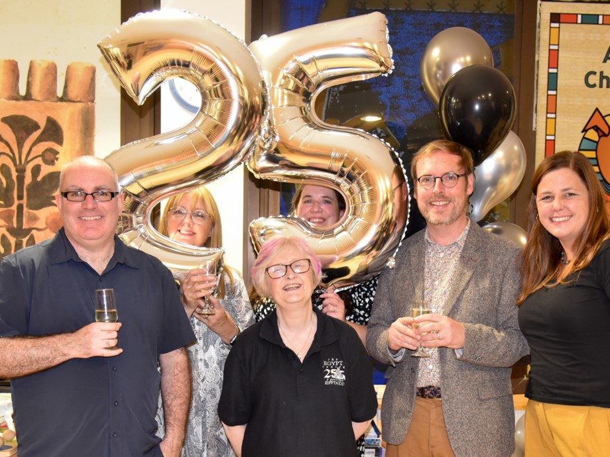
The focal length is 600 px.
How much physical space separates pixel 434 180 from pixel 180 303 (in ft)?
2.86

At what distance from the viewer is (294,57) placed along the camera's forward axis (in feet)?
6.88

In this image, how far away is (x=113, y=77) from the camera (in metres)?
3.24

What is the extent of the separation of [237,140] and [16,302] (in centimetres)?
83

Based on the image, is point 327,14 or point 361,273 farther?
point 327,14

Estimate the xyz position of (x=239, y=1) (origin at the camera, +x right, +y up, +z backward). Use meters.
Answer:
(-0.34, 1.17, -3.14)

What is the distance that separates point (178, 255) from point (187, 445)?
0.69 m

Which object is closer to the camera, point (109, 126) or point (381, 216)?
point (381, 216)

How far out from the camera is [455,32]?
2.46 meters

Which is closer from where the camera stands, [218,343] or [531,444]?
[531,444]

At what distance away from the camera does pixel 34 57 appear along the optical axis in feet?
10.6

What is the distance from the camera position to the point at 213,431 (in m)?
2.17

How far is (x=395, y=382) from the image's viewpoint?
6.44ft

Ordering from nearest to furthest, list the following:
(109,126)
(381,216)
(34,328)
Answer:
1. (34,328)
2. (381,216)
3. (109,126)

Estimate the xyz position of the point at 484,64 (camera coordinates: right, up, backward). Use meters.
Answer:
(0.71, 0.65, -2.37)

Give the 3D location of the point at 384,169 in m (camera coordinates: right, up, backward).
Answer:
(0.28, 0.21, -2.09)

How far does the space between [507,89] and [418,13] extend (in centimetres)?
134

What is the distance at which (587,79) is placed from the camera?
3274 millimetres

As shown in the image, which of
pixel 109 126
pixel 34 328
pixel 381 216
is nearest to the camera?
pixel 34 328

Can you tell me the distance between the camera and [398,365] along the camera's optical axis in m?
1.97

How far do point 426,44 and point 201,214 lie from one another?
1731 mm

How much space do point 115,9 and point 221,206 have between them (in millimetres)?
1171

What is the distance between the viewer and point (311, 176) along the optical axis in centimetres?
219
